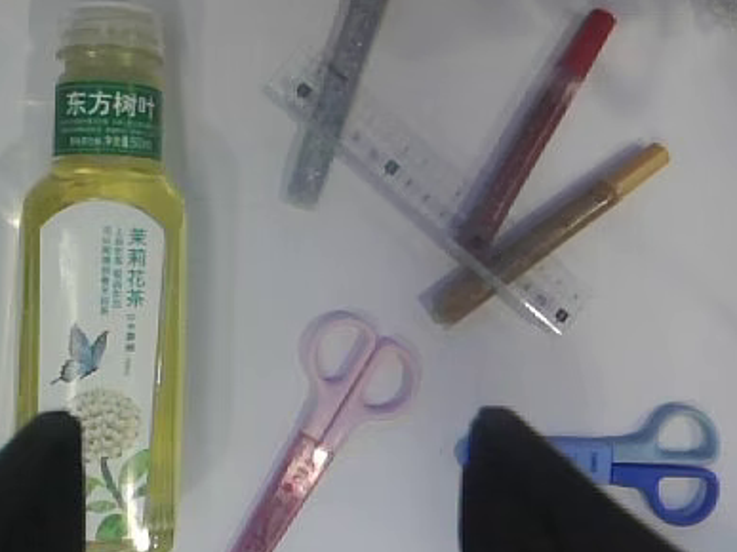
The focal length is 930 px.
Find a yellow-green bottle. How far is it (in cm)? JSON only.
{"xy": [101, 221], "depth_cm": 33.0}
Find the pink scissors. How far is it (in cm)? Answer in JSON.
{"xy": [339, 406], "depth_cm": 40.4}
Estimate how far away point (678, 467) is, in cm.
42.7
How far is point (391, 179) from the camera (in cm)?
41.0
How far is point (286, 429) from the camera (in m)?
0.401
